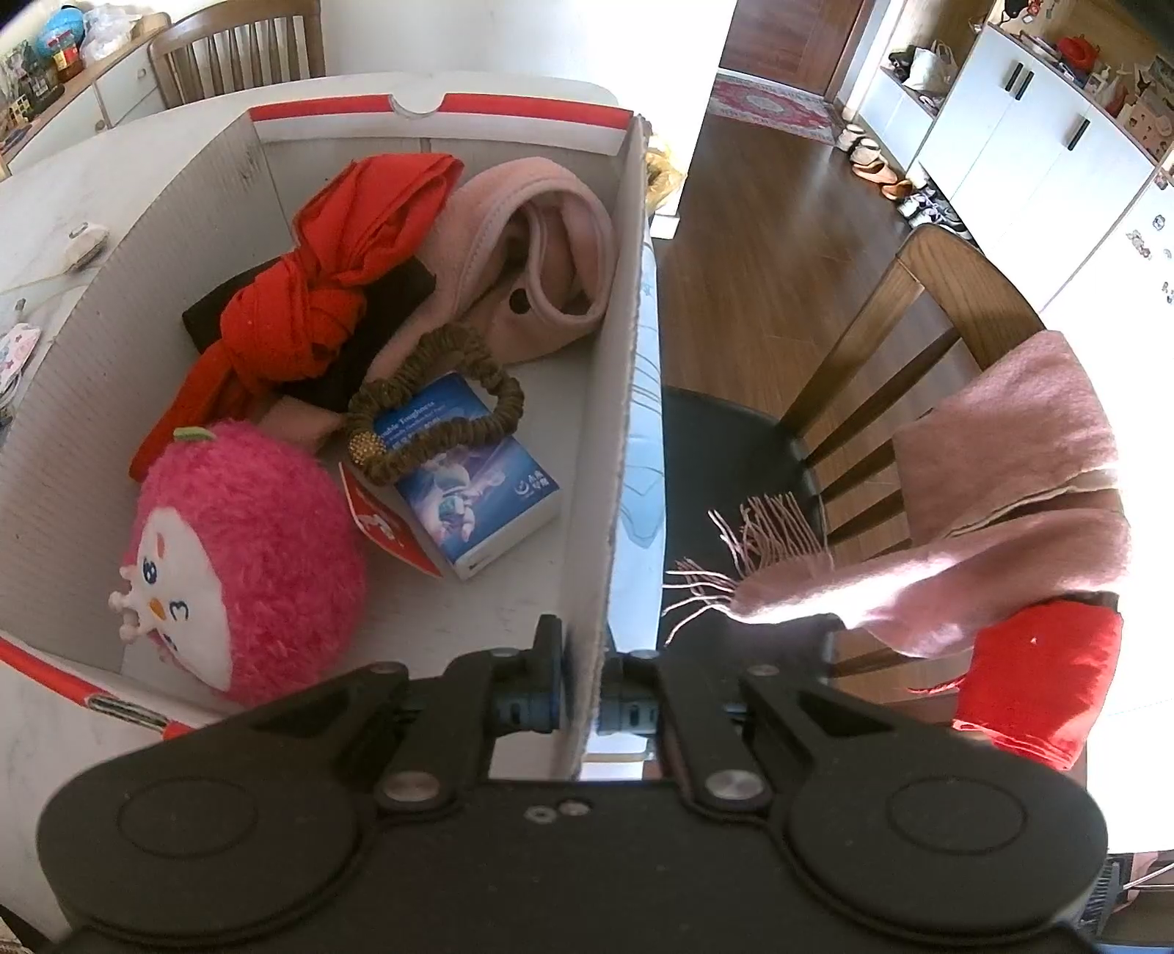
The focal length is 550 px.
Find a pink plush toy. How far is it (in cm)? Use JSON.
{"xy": [246, 574], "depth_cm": 14.0}
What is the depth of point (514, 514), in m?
0.206
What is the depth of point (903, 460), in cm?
44.8
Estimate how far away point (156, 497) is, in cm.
14.4
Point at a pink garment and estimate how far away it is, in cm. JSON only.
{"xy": [519, 249], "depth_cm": 22.0}
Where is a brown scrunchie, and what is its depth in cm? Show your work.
Location: (454, 339)
Endpoints: (361, 471), (495, 361)
Span in the image = sqrt((495 - 361)^2 + (471 - 361)^2) = 173 px
Physical span: about 7.0 cm
Distance = focal length * physical span / span in the image = 550 * 7.0 / 173 = 22.3 cm
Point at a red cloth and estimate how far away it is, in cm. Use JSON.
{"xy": [283, 329], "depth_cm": 17.3}
